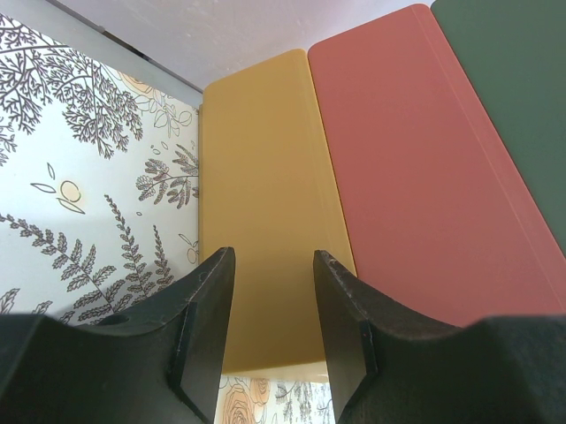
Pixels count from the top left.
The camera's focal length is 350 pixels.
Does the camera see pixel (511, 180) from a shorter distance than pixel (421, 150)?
yes
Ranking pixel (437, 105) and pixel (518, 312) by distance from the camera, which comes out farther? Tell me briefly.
Pixel (437, 105), by depth.
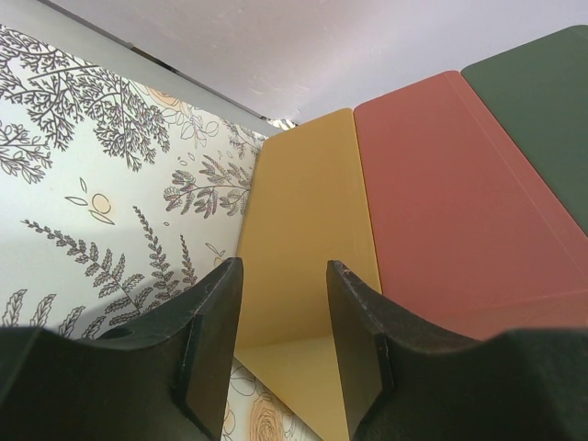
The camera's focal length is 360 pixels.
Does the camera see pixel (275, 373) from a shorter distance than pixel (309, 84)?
yes
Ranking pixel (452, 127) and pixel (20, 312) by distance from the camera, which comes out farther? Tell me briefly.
Pixel (452, 127), by depth.
